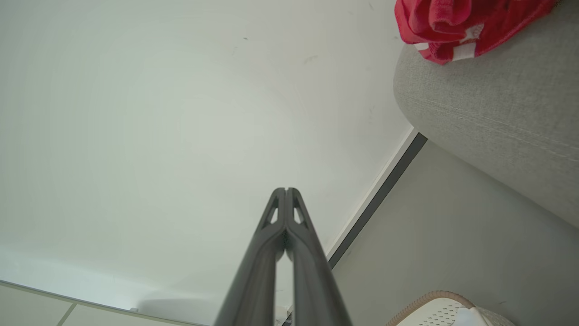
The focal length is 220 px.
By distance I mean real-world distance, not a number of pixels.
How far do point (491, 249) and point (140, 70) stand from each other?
896mm

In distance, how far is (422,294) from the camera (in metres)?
0.540

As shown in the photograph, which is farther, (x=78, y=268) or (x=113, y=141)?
(x=78, y=268)

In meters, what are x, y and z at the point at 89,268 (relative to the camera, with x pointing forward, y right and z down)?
(0.874, -0.822, 0.362)

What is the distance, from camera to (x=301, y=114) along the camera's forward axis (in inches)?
24.28

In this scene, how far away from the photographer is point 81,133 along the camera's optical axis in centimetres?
60.5

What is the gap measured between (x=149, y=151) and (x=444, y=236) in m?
0.838

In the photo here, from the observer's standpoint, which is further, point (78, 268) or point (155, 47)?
point (78, 268)

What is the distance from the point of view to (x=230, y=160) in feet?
2.215

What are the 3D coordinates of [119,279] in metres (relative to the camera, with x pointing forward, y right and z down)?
(0.917, -0.727, 0.424)

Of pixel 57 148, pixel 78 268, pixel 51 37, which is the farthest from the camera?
pixel 78 268

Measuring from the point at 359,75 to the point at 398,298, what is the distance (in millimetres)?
616

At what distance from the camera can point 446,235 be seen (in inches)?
20.93

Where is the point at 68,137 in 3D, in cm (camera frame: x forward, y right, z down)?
(60.8, -63.6, -12.4)

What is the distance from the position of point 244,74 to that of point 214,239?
1.922 ft

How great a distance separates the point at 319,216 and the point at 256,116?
16.24 inches

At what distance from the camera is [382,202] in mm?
788

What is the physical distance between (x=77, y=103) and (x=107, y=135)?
0.337 ft

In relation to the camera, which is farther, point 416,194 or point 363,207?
point 363,207

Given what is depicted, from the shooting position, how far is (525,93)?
15.7cm

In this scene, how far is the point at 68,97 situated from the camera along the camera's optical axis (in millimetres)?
555

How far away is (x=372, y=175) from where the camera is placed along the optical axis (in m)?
0.727

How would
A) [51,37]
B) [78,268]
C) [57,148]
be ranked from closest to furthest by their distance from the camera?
[51,37] < [57,148] < [78,268]
